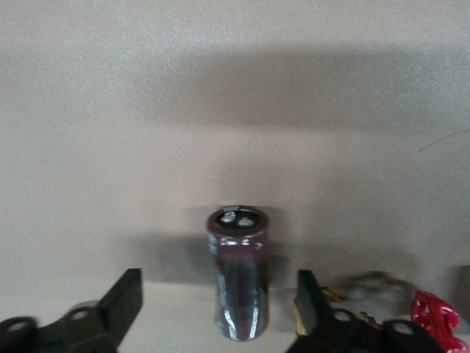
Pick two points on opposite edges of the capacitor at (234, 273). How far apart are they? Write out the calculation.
Real size ≈ 2.5 cm
Opposite edges: (217, 273), (268, 273)
Size in the image = 268 - 217 = 51 px
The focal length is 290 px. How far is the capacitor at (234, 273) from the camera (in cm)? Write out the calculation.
Distance from the camera = focal length * real size / size in the image = 290 * 2.5 / 51 = 14.2 cm
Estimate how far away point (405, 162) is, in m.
0.134
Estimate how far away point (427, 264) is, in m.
0.151
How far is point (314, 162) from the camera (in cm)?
13.8
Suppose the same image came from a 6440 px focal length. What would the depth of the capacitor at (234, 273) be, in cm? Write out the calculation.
Distance from the camera = focal length * real size / size in the image = 6440 * 2.5 / 51 = 315.7 cm
